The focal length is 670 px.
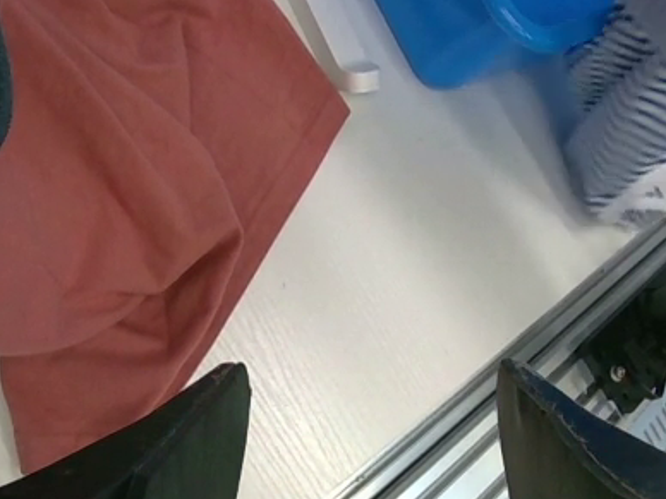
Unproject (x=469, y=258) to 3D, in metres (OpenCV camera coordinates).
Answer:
(0.107, 0.007, 0.520)

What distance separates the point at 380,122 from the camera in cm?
51.9

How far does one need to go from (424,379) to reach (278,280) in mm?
126

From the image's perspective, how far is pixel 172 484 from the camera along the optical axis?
0.305 feet

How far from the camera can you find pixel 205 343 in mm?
386

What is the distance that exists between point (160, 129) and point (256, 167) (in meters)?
0.08

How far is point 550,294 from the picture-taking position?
1.800ft

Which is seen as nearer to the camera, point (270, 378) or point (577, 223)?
point (270, 378)

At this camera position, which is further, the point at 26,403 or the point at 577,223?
the point at 577,223

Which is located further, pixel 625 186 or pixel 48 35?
pixel 625 186

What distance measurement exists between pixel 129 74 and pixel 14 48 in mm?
81

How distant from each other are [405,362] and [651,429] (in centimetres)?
24.9

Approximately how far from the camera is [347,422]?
16.89 inches

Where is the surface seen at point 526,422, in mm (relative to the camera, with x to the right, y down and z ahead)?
(34, 31, 115)

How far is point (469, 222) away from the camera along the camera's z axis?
1.744 feet

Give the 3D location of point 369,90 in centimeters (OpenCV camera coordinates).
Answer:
(2.7, -11.6, 49.6)

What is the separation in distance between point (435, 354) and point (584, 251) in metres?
0.20

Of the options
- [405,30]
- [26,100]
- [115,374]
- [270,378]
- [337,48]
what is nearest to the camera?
[26,100]

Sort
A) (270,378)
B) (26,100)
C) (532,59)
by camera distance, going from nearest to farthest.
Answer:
(26,100)
(270,378)
(532,59)

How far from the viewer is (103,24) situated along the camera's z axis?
0.40m

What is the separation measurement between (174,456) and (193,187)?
294 mm

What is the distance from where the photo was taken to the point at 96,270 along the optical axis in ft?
1.13

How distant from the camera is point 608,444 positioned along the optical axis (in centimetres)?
9.0
